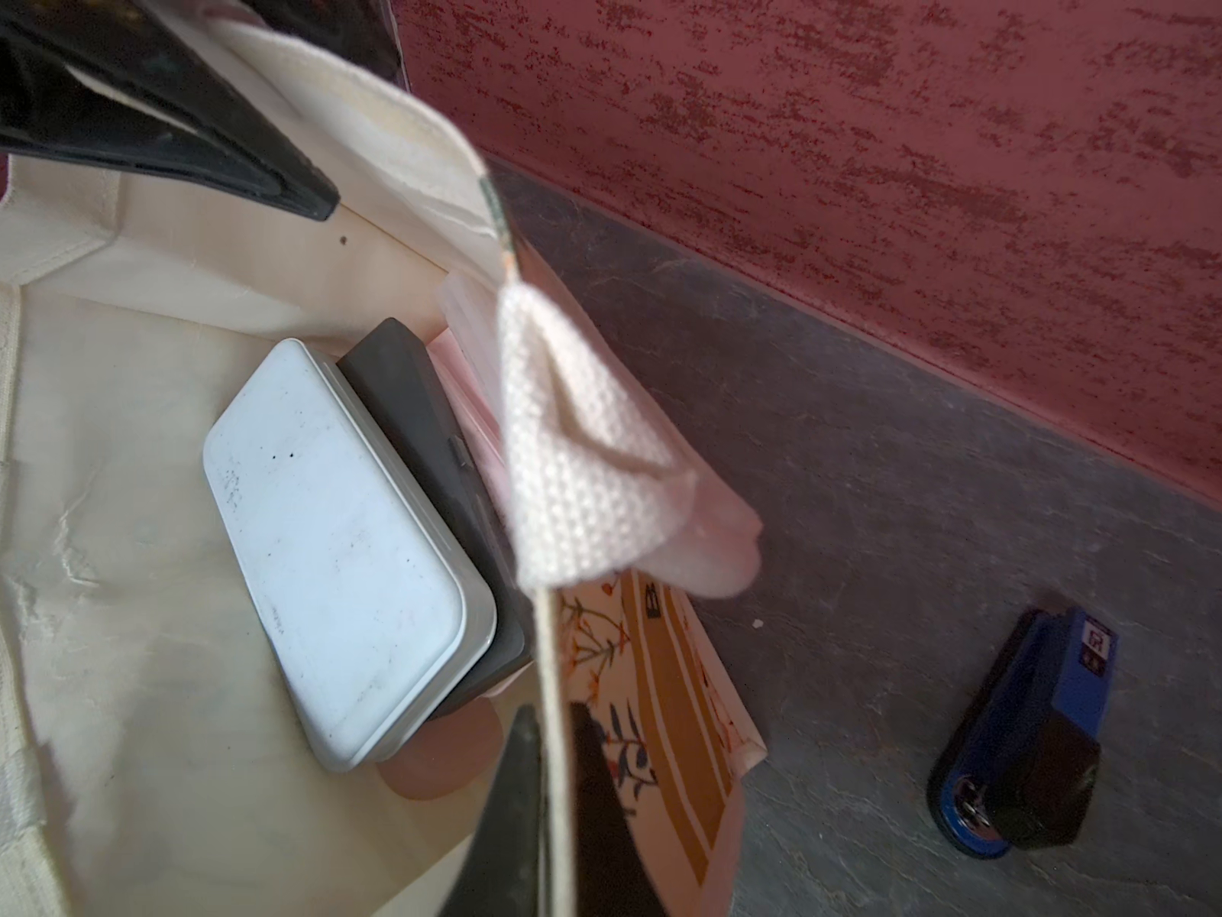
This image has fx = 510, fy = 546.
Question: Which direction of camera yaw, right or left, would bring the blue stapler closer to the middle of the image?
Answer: right

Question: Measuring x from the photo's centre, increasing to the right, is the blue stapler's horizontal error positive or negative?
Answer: positive

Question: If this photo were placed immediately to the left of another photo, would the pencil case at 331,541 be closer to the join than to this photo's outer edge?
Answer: no

